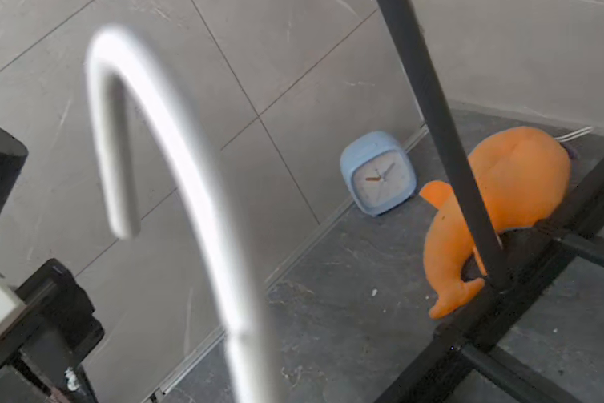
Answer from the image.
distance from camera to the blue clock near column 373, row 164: 73.8 centimetres
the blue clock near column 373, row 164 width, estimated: 9.1 centimetres
